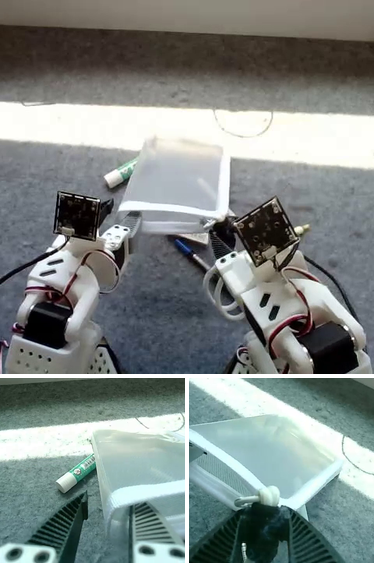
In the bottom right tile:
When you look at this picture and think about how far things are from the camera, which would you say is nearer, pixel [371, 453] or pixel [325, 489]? pixel [325, 489]
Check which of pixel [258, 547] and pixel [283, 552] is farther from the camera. pixel [283, 552]
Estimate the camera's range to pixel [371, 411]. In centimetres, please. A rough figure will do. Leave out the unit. 41
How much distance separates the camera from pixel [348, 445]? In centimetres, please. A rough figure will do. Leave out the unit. 35
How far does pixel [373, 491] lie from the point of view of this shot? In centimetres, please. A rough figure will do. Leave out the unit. 31
